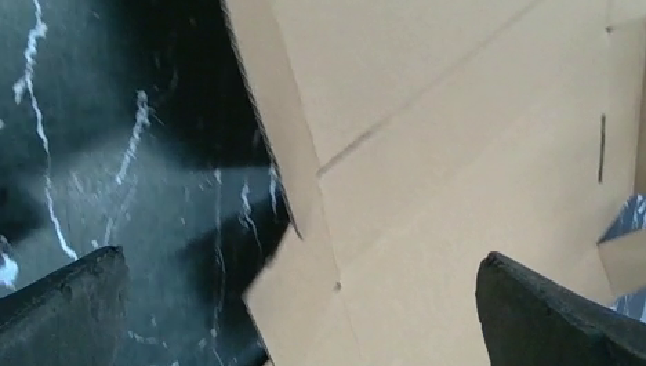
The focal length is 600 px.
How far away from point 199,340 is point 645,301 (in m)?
0.645

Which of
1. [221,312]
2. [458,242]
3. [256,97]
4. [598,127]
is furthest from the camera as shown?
[598,127]

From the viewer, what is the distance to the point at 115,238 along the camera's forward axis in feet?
0.573

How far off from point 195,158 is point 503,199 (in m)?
0.213

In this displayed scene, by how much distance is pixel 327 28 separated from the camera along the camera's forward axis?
0.212 meters

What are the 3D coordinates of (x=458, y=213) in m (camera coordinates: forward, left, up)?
(0.314, -0.071, -0.016)

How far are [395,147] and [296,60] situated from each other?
72mm

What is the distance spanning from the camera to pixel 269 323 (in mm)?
217

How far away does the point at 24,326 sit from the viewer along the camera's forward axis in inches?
3.68

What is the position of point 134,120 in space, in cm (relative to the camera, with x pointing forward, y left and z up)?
(16.9, 5.4, 1.8)

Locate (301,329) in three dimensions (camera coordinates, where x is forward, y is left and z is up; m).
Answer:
(0.241, 0.009, -0.059)

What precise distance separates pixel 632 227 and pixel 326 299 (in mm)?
418

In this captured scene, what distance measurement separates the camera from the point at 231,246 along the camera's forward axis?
208mm

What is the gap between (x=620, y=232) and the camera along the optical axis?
0.531 meters

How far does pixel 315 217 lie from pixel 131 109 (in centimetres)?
8.8

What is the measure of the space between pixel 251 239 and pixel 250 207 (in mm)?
13

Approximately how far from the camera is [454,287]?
1.093ft

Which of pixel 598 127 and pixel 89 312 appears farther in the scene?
pixel 598 127

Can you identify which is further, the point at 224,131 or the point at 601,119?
the point at 601,119

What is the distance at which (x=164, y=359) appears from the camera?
201mm

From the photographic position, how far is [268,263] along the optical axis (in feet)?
0.720

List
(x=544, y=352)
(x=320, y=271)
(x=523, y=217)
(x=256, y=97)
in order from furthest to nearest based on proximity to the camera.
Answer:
(x=523, y=217)
(x=320, y=271)
(x=256, y=97)
(x=544, y=352)

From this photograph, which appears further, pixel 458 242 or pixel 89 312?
pixel 458 242
